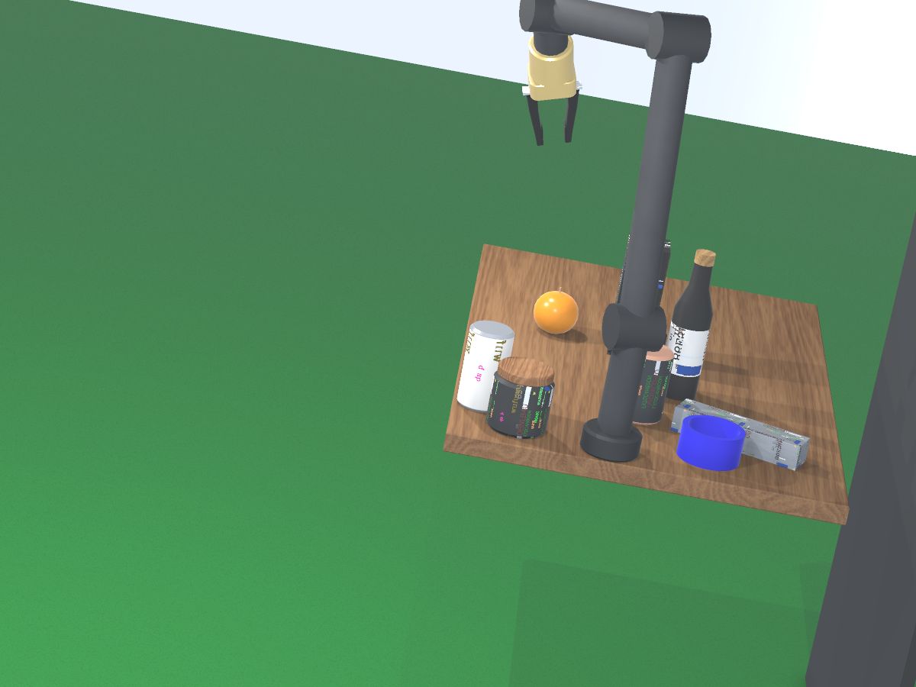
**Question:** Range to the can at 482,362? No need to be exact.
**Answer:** It's about 13ft away.

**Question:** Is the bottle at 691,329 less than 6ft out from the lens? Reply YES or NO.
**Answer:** NO.

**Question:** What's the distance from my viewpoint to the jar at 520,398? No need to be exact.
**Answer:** The jar at 520,398 sits about 13ft away.

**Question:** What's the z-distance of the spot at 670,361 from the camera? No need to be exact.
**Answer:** 14ft, roughly.

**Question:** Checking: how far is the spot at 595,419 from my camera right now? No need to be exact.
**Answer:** Close to 13ft.

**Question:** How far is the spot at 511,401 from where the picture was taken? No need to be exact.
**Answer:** Estimated at 13ft.

